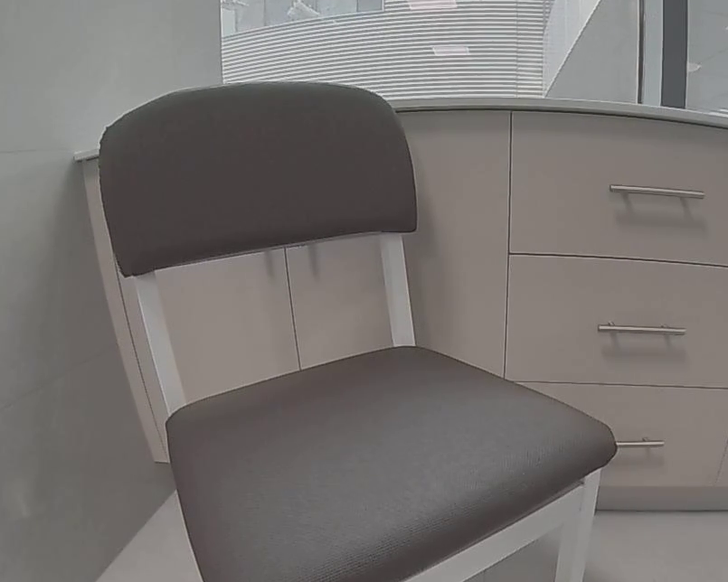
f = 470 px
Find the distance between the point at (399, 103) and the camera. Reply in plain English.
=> Measured from the camera, the point at (399, 103) is 28.2 inches away.
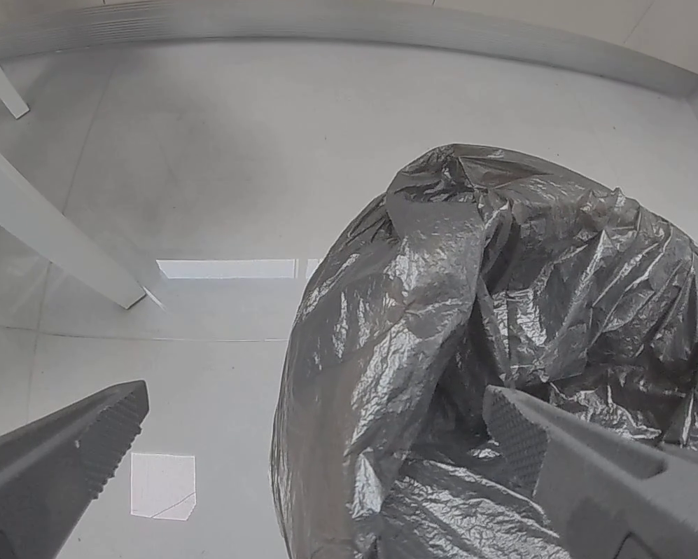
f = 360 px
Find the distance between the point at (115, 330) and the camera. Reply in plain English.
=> Measured from the camera, the point at (115, 330) is 12.7 inches away.
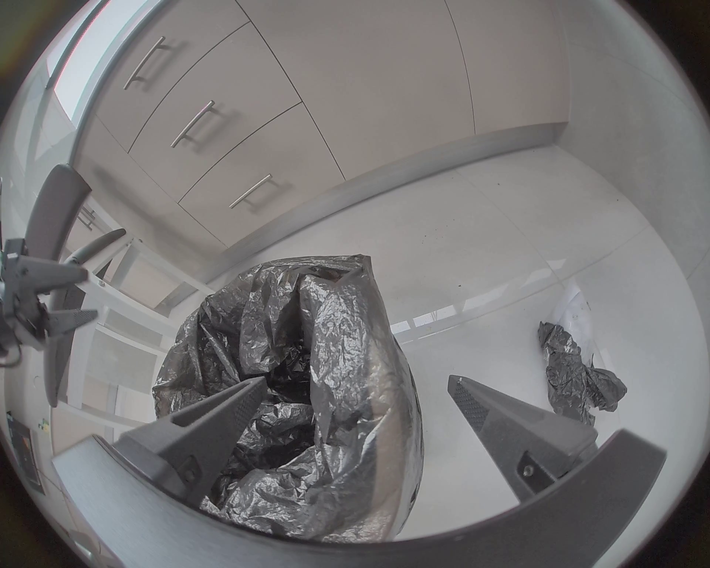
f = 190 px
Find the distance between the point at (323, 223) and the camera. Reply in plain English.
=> Measured from the camera, the point at (323, 223) is 24.0 inches away.
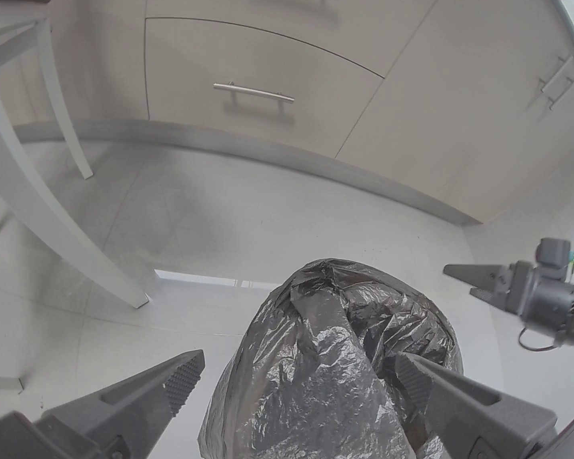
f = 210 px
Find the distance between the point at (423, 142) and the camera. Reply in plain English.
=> Measured from the camera, the point at (423, 142) is 17.6 inches away.
